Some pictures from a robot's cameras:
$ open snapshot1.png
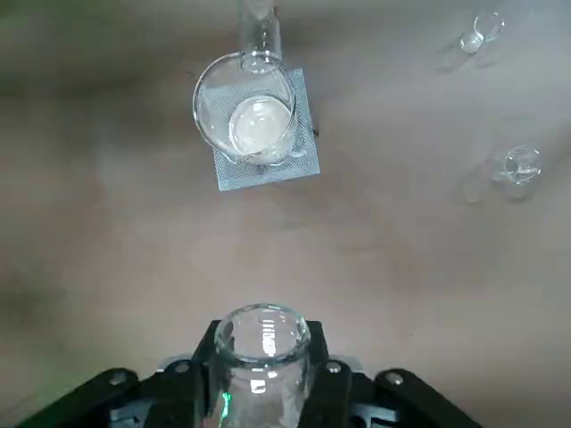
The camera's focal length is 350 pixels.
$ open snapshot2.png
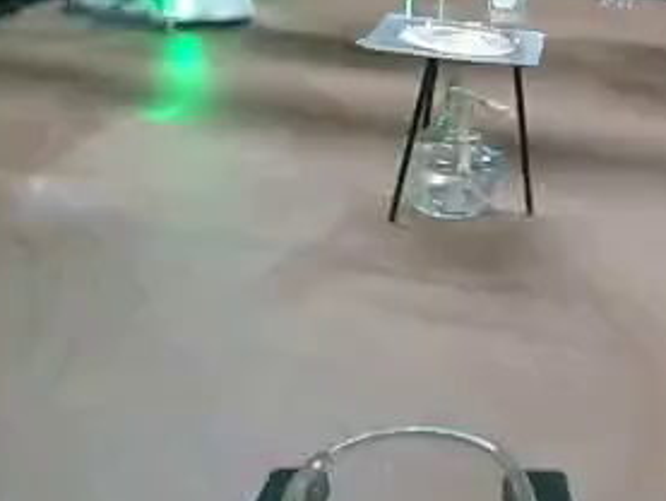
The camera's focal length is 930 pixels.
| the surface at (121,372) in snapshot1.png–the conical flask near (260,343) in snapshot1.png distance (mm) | 53 |
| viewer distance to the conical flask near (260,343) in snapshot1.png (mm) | 138 |
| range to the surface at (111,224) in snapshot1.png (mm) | 583 |
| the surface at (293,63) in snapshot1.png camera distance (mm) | 534 |
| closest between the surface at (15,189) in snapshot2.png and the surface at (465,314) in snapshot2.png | surface at (465,314) in snapshot2.png |
